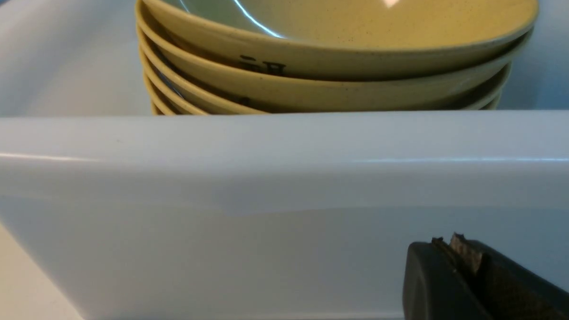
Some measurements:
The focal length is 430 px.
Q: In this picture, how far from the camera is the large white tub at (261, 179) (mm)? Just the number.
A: 128
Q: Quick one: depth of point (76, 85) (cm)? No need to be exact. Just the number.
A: 28
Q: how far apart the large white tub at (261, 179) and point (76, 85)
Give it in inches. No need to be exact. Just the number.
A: 8
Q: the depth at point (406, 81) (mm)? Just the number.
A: 176
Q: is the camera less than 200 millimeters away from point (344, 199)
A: Yes.
